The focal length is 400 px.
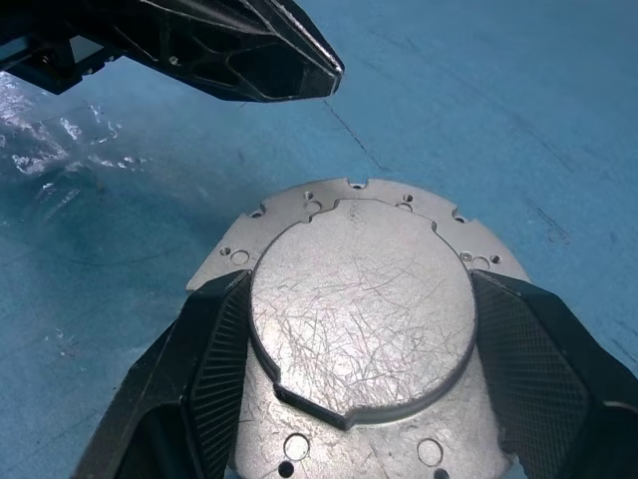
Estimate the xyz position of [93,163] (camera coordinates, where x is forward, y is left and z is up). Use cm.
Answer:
(19.3, 10.9, 3.9)

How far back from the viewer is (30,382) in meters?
0.130

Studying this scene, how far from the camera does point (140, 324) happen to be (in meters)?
0.144

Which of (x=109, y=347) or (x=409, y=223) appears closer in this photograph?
(x=409, y=223)

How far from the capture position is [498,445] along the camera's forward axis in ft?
0.261

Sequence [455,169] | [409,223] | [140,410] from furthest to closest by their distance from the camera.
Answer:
1. [455,169]
2. [409,223]
3. [140,410]

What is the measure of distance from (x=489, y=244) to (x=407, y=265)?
0.027m

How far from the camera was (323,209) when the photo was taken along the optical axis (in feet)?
0.386

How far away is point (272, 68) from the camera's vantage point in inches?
3.51

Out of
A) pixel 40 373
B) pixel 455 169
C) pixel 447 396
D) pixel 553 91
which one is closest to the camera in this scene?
pixel 447 396

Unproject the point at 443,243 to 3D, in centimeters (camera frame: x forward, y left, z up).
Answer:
(10.4, -3.4, -0.1)

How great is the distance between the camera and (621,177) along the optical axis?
8.16 inches

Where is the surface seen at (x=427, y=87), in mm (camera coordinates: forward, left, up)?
(244, -71, 96)

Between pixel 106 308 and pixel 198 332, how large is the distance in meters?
0.096

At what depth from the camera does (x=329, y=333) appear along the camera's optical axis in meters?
0.090

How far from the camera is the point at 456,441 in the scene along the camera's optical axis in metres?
0.080

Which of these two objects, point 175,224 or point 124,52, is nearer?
point 124,52

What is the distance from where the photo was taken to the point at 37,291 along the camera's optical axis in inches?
5.88

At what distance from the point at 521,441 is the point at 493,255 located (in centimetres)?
4.7

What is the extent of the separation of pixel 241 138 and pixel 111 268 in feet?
0.307

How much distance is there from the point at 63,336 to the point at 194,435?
0.344 feet

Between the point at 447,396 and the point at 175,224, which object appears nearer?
the point at 447,396

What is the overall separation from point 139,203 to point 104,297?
49 mm
